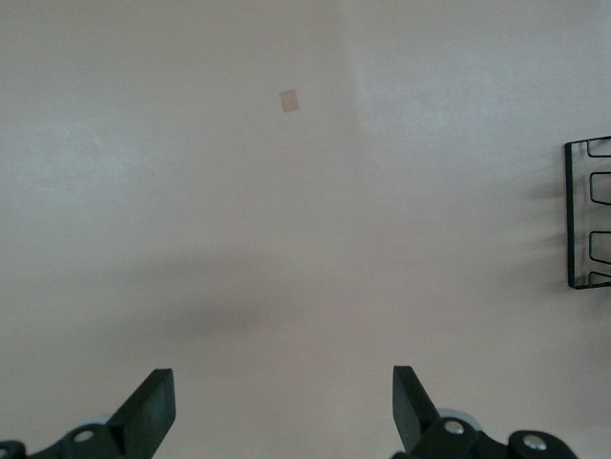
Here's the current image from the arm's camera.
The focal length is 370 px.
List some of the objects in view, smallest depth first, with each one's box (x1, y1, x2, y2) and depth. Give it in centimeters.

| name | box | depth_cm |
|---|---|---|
| beige square sticker | [280, 89, 299, 113] | 54.2 |
| black wire rack | [565, 136, 611, 290] | 56.8 |

